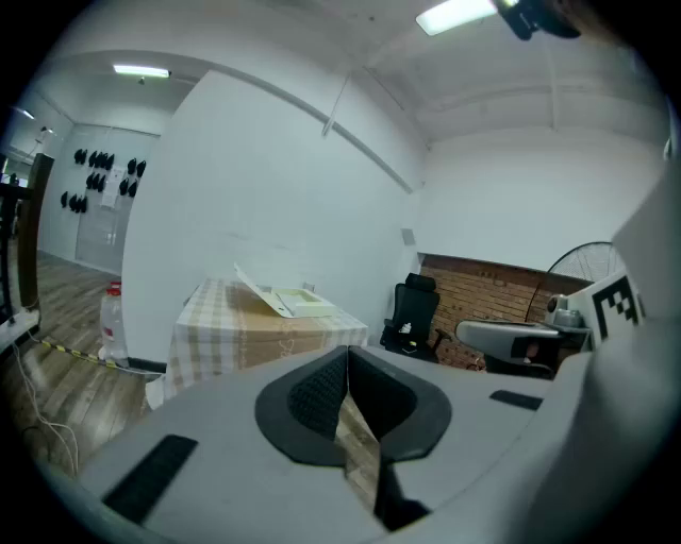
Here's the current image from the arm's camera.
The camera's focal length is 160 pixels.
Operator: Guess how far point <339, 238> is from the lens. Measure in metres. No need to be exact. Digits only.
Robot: 1.33
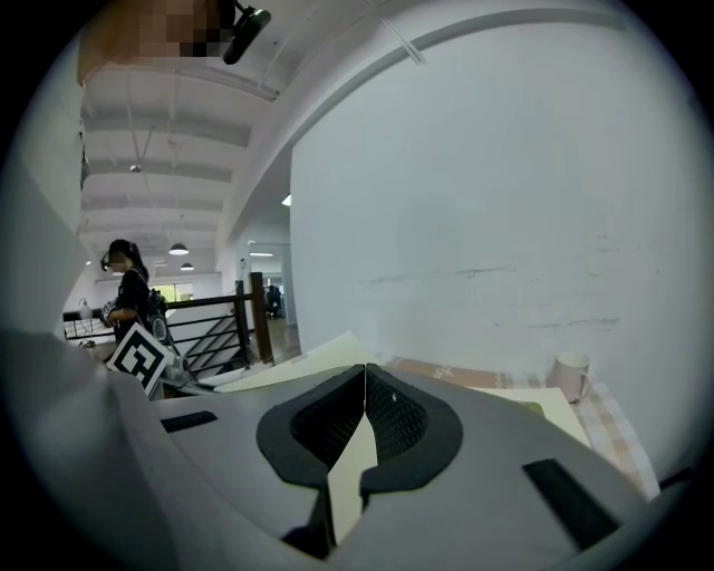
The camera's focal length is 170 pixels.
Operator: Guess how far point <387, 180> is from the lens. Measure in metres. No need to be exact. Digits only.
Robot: 0.56
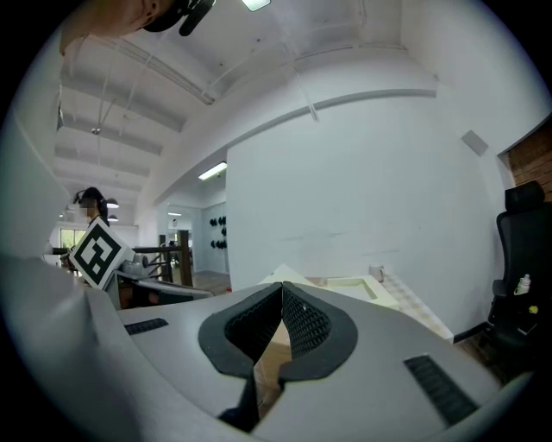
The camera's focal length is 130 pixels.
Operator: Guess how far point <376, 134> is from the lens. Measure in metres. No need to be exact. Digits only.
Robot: 0.72
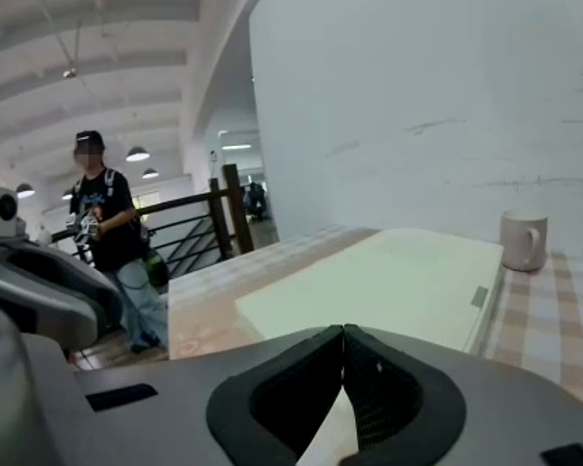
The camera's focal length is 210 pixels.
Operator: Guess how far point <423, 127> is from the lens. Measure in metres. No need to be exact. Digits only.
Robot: 0.42
